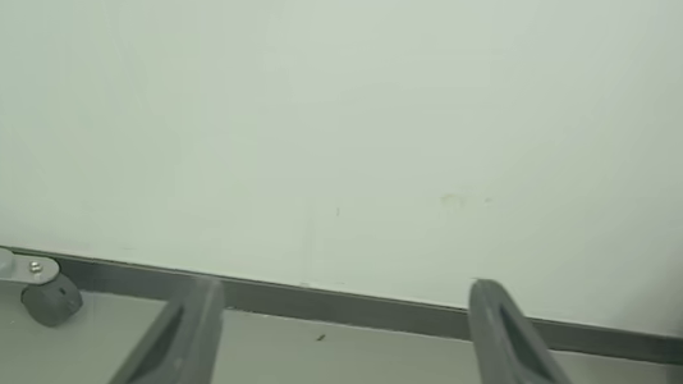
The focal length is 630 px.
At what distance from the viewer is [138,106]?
66.4cm

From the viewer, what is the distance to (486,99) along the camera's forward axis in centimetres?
66.1

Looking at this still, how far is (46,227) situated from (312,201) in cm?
31.8

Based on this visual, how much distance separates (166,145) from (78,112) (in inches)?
3.74

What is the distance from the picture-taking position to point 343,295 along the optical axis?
0.78m

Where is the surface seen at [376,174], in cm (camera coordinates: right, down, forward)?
(4.0, -1.8, 70.4)

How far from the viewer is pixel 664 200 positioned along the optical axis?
719 millimetres

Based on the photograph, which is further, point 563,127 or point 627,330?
point 627,330

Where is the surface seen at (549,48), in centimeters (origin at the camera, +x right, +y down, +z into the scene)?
(20.5, -14.0, 63.5)

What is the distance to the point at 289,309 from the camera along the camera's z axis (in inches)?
31.11

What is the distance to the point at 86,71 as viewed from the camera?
64.5 centimetres

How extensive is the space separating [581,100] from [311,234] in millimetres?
329

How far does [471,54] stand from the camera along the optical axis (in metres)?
0.64

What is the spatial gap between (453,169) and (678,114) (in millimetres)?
240

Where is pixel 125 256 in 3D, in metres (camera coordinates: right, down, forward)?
(-0.262, 0.079, 0.755)

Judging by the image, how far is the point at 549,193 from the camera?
71.6 centimetres

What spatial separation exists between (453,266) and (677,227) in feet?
0.88

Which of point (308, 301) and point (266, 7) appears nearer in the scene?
point (266, 7)

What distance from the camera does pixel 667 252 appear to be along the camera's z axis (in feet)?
2.48

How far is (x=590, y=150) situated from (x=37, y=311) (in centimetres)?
64.9

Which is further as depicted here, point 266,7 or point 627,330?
point 627,330
